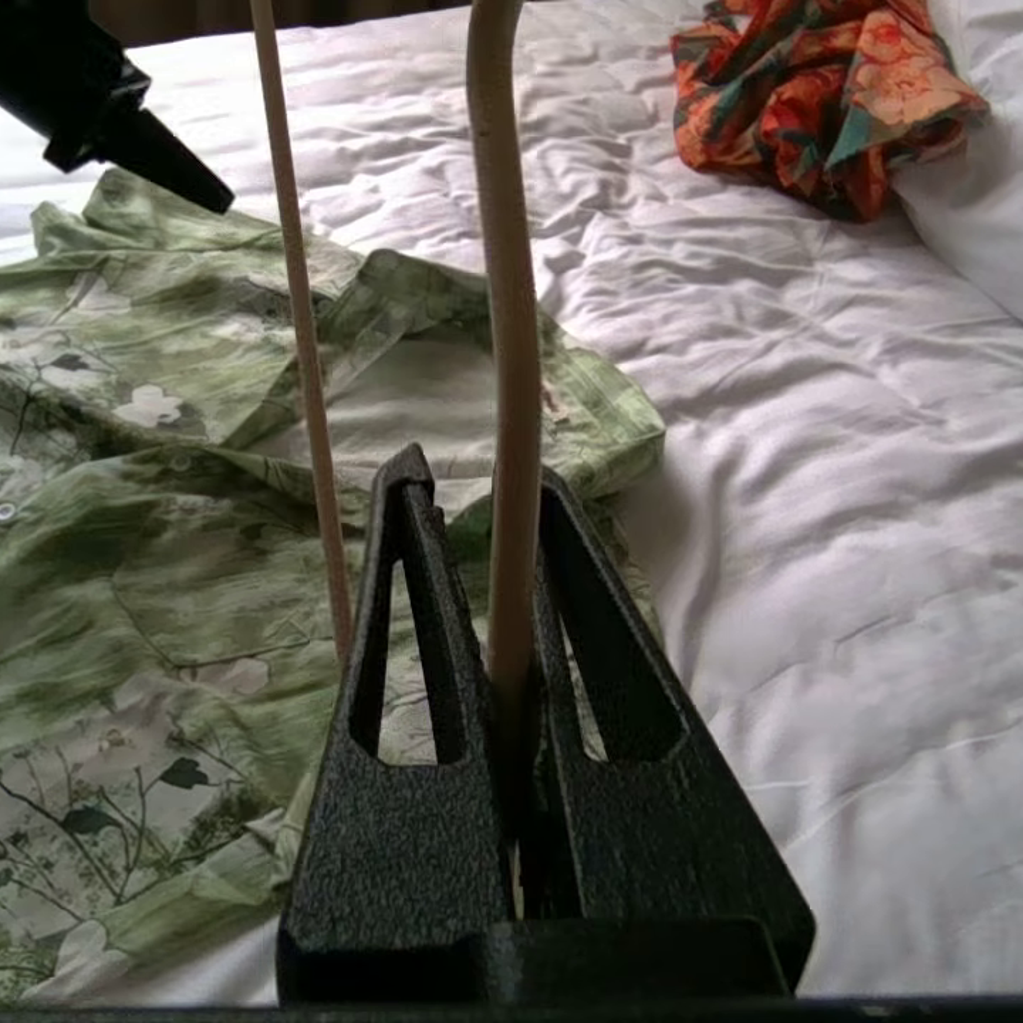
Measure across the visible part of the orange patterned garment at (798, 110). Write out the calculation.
Physical span: about 26.2 cm
Endpoints: (675, 110), (986, 110)
Span in the image = 986 - 675 = 311 px
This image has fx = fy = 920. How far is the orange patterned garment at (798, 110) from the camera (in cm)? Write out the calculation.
Distance = focal length * physical span / span in the image = 920 * 26.2 / 311 = 77.5 cm
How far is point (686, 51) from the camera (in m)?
0.921
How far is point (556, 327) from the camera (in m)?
0.632
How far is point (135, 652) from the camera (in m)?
0.450
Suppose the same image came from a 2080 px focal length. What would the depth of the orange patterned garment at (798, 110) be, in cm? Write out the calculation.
Distance = focal length * physical span / span in the image = 2080 * 26.2 / 311 = 175.2 cm
